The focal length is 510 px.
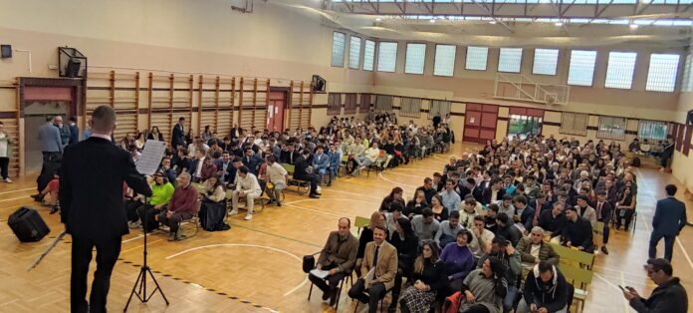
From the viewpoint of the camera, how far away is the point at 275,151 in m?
14.9

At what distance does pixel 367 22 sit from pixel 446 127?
7377 millimetres

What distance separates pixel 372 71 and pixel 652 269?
26.9m

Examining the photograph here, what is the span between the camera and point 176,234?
9148 millimetres

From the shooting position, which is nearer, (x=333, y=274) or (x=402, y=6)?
(x=333, y=274)

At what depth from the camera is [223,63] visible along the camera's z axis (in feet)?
62.0

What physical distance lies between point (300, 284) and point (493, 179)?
19.1 feet

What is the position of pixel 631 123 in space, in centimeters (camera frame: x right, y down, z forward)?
(1432, -167, 2577)

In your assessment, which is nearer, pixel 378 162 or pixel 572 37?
pixel 378 162

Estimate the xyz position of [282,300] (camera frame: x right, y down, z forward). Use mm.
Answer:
(-861, 1930, 6883)

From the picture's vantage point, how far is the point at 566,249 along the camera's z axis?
7.93 metres

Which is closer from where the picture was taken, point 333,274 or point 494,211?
point 333,274

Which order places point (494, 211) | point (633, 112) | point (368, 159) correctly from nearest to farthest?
point (494, 211), point (368, 159), point (633, 112)

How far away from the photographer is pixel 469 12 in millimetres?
21984

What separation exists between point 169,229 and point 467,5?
666 inches

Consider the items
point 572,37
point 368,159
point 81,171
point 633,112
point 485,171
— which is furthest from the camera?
point 633,112

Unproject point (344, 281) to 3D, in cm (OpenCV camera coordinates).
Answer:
(-4, 180, 739)

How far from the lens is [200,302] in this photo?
21.6 feet

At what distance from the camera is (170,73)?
661 inches

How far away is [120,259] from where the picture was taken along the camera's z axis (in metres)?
7.88

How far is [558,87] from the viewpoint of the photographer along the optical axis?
27.1 meters

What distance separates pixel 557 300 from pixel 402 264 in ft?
6.55

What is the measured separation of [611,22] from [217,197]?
19277 millimetres
